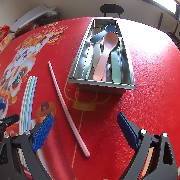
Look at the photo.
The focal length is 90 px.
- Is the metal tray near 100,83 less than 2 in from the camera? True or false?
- False
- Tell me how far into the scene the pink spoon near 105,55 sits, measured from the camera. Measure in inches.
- It's about 6.2 in away.
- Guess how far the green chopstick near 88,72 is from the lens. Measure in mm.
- About 166 mm.
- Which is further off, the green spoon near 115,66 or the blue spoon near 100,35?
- I'd go with the blue spoon.
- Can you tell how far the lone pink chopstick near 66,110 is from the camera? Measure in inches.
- 5.4 in, roughly.
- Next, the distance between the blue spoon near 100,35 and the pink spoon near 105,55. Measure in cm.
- About 6.9 cm.
